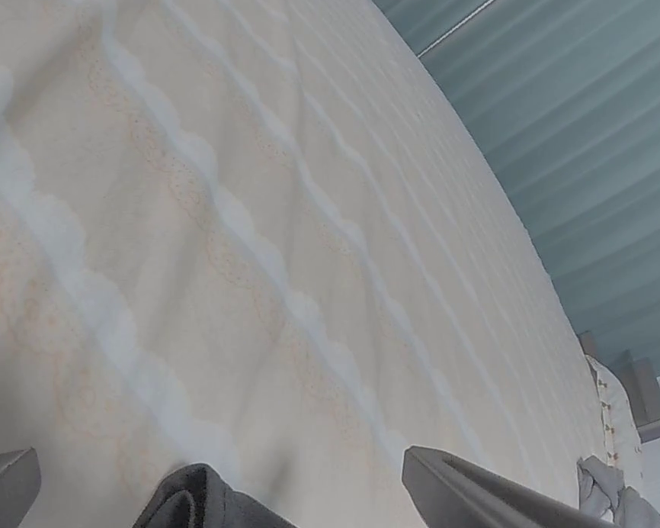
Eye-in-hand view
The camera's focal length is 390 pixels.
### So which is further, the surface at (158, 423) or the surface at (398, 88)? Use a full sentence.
Of the two, the surface at (158, 423) and the surface at (398, 88), the farther is the surface at (398, 88).

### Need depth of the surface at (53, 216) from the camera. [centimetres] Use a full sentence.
The z-distance from the camera to the surface at (53, 216) is 9.8 centimetres.

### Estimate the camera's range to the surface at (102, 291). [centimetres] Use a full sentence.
Looking through the camera, the surface at (102, 291) is about 10.2 centimetres away.

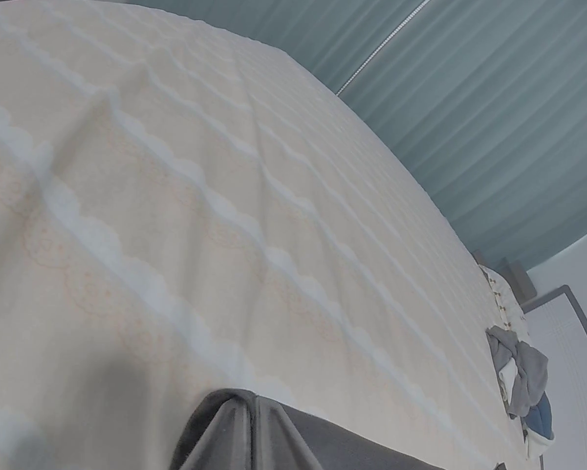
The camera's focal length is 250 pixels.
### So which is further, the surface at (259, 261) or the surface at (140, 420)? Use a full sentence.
Of the two, the surface at (259, 261) and the surface at (140, 420), the farther is the surface at (259, 261).

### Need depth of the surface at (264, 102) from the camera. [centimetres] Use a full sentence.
The z-distance from the camera to the surface at (264, 102) is 34.2 centimetres.

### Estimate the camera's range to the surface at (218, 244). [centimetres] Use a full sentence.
Looking through the camera, the surface at (218, 244) is about 13.8 centimetres away.

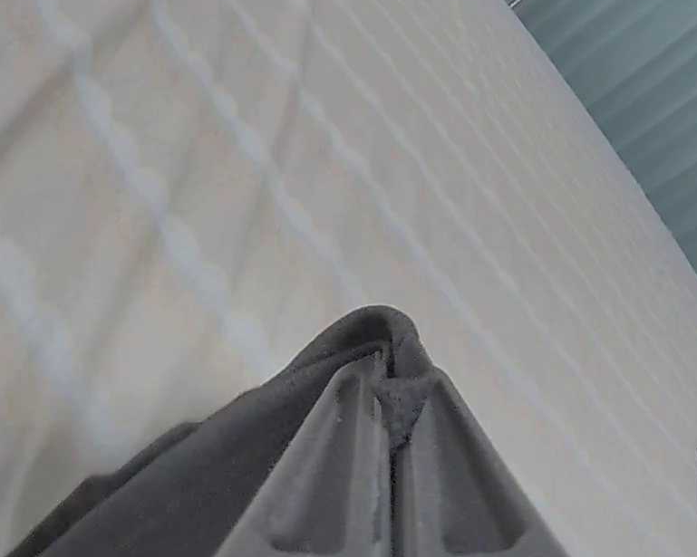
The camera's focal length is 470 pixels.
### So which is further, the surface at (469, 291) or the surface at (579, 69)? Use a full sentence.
Of the two, the surface at (469, 291) and the surface at (579, 69), the farther is the surface at (579, 69).

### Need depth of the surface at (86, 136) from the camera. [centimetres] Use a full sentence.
The z-distance from the camera to the surface at (86, 136) is 20.9 centimetres.

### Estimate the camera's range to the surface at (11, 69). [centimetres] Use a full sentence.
Looking through the camera, the surface at (11, 69) is about 18.6 centimetres away.

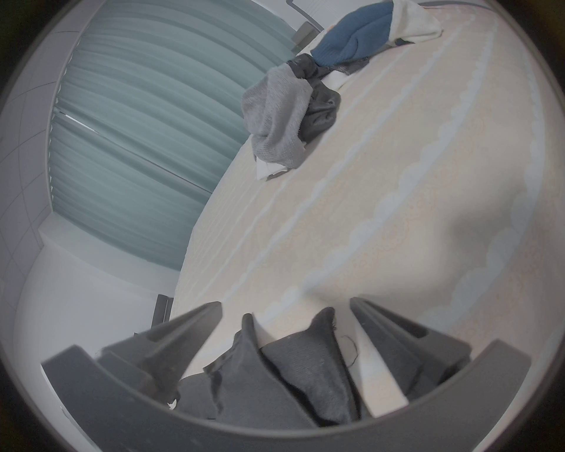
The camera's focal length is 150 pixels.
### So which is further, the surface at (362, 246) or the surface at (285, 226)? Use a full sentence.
Of the two, the surface at (362, 246) and the surface at (285, 226), the farther is the surface at (285, 226).

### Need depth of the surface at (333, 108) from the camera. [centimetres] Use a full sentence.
The z-distance from the camera to the surface at (333, 108) is 20.4 centimetres.

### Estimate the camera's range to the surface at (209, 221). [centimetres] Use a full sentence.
Looking through the camera, the surface at (209, 221) is about 73.0 centimetres away.

